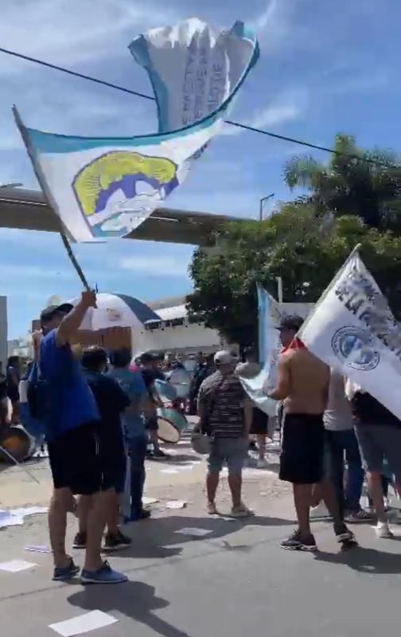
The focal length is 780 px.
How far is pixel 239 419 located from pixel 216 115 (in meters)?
3.13

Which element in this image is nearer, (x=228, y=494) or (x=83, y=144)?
(x=83, y=144)

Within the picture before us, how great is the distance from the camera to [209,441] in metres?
7.61

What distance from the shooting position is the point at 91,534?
5242 mm

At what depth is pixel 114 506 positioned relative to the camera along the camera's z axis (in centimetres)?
596

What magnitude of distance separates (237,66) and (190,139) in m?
3.56

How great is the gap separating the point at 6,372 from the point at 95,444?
1007cm

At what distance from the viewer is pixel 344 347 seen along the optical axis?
5734 mm

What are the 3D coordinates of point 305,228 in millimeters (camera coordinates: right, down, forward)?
(2636, -2255, 19594)

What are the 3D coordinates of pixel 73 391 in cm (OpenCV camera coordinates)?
(-86, 49, 527)

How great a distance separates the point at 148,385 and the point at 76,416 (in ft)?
18.1

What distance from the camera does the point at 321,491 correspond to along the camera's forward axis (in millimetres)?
6691

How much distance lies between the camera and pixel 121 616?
4.70m

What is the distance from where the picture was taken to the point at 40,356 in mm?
5297

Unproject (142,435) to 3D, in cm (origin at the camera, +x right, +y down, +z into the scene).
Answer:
(-54, 108, 718)

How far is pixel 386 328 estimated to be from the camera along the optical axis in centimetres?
581

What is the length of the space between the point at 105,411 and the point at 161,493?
11.2 feet

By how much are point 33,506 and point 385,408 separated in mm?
3970

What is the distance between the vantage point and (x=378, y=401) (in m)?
6.19

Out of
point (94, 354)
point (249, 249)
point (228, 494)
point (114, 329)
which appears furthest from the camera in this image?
point (249, 249)

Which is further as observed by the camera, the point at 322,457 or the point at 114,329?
the point at 114,329

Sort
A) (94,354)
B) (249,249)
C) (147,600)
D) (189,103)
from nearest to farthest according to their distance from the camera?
1. (147,600)
2. (94,354)
3. (189,103)
4. (249,249)

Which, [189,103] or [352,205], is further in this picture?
[352,205]
